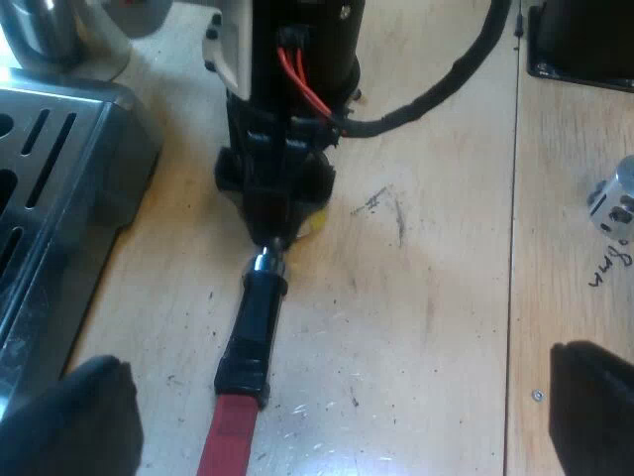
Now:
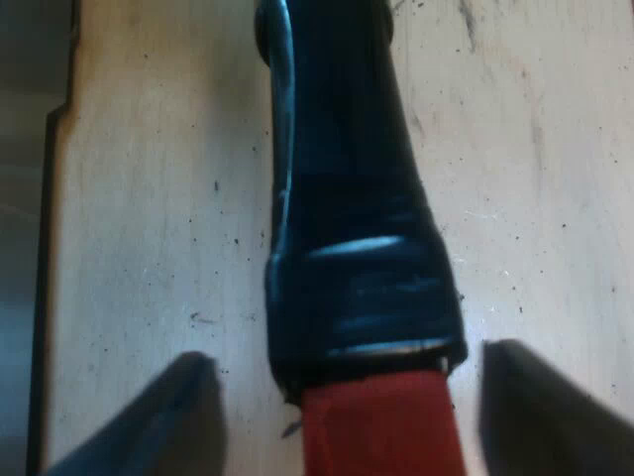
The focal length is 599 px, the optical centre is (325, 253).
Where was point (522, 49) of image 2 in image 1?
[432, 252]
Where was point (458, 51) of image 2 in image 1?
[390, 245]
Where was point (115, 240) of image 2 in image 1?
[133, 316]
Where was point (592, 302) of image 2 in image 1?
[444, 427]
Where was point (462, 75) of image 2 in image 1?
[389, 260]
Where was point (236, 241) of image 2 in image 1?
[213, 333]
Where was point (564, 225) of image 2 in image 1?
[435, 370]
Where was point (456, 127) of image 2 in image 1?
[378, 291]
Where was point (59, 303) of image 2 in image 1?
[83, 350]
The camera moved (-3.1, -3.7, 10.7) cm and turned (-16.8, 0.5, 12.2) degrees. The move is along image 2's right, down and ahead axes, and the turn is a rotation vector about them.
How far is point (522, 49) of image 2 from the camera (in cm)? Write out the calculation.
Same point in image 1: (432, 252)
Lens distortion: small
With the camera's turn undone = (432, 252) rotated by (16.8, -0.5, -12.2) degrees = (410, 49)
Disparity in x = 410 - 522 = -112 px
Pixels from centre = 410 - 325 = 85 px
Depth = (focal length × move right - pixels from centre × move ahead) / disparity = (599 × (-3.1) - 85 × 10.7) / (-112) = (-1856.9 - 909.5) / (-112) = -2766.4 / (-112) = 24.7 cm
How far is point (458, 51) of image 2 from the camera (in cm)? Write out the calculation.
Same point in image 1: (390, 245)
Lens distortion: small
With the camera's turn undone = (390, 245) rotated by (16.8, -0.5, -12.2) degrees = (365, 51)
Disparity in x = 365 - 458 = -93 px
Pixels from centre = 365 - 325 = 40 px
Depth = (focal length × move right - pixels from centre × move ahead) / disparity = (599 × (-3.1) - 40 × 10.7) / (-93) = (-1856.9 - 428) / (-93) = -2284.9 / (-93) = 24.6 cm
